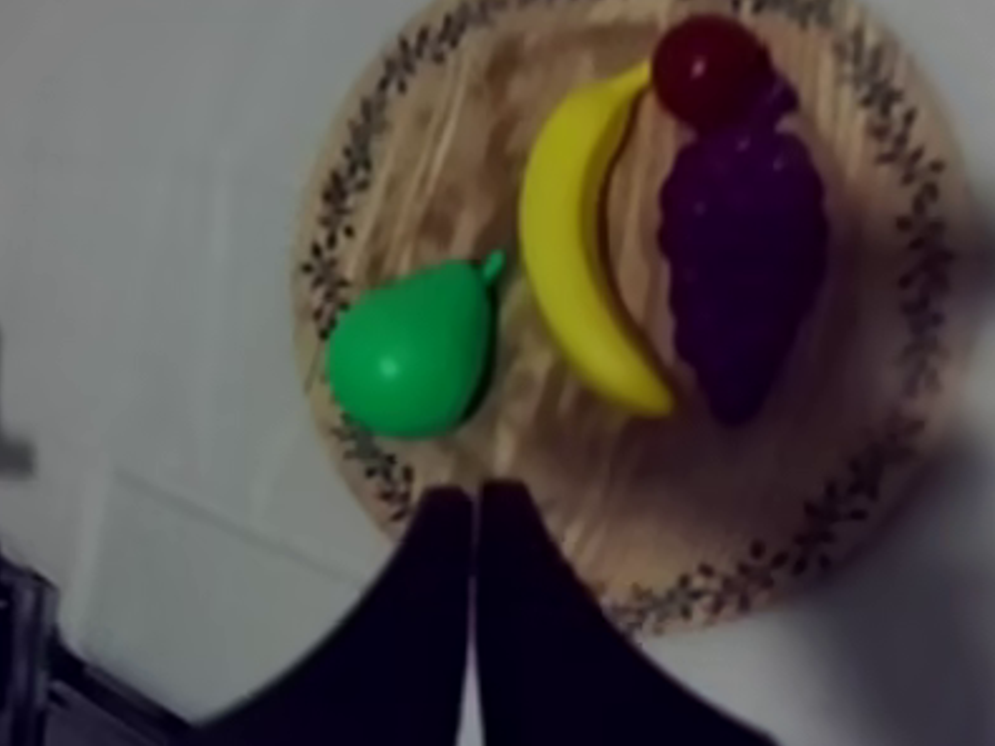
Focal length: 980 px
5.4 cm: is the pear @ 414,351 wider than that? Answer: yes
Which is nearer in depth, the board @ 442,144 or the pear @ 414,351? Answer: pear
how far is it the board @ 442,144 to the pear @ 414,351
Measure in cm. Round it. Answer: 11
